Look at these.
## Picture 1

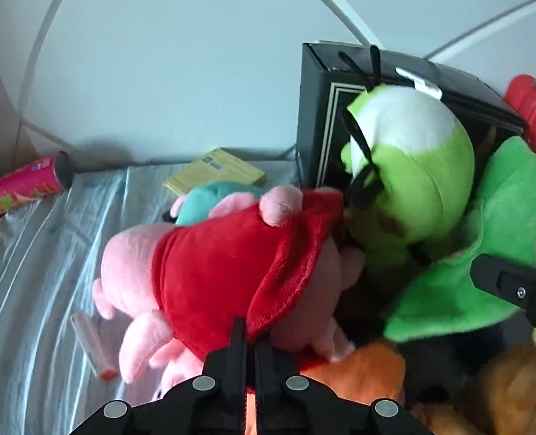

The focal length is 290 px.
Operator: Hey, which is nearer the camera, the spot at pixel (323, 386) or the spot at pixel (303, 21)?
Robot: spot at pixel (323, 386)
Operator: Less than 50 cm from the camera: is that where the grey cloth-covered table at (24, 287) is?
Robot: Yes
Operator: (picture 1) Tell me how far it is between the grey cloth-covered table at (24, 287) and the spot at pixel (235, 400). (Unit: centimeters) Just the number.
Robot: 34.9
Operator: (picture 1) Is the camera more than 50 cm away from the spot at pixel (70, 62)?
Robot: No
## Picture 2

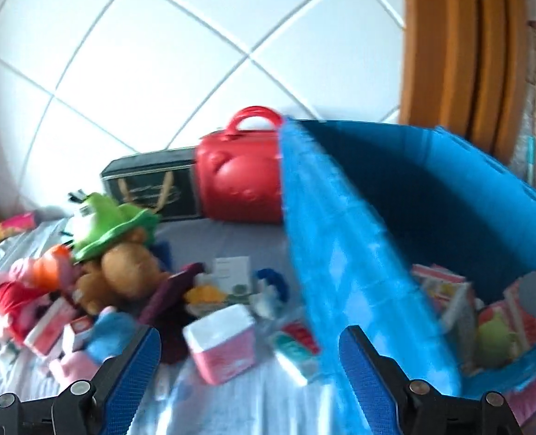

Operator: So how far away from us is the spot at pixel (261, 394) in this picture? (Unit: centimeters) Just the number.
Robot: 38.1
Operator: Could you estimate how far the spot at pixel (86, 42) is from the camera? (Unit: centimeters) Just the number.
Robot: 58.6
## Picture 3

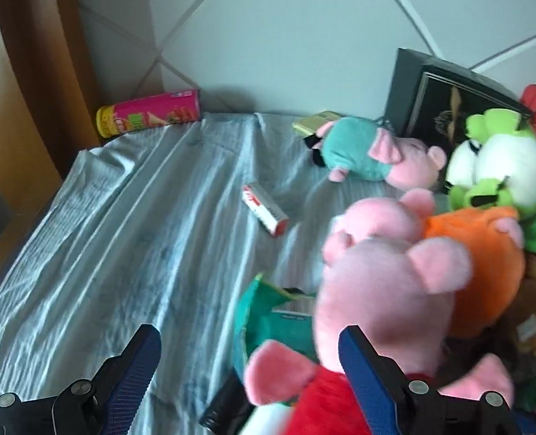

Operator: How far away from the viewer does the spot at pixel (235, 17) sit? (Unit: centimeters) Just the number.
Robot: 43.8
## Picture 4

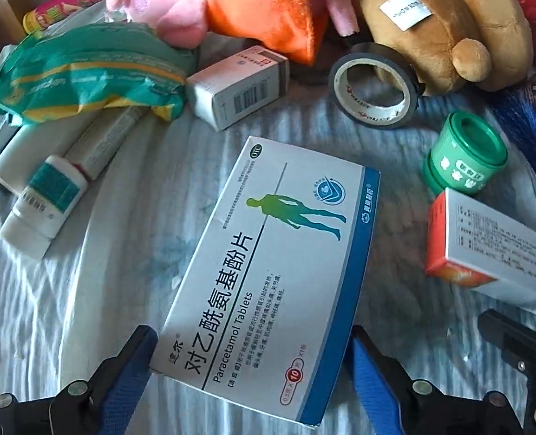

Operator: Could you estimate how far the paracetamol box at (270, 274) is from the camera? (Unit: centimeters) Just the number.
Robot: 10.9
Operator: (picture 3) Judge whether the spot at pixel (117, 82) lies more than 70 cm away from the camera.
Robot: No
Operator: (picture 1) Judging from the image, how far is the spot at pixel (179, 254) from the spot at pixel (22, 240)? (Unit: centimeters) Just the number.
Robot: 33.6
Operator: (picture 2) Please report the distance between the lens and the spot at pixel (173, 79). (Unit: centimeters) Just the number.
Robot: 70.2
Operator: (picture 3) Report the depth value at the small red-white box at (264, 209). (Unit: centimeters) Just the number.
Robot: 34.3
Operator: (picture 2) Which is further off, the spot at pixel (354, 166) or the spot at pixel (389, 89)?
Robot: spot at pixel (389, 89)
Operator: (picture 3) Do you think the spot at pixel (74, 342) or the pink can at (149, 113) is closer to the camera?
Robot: spot at pixel (74, 342)
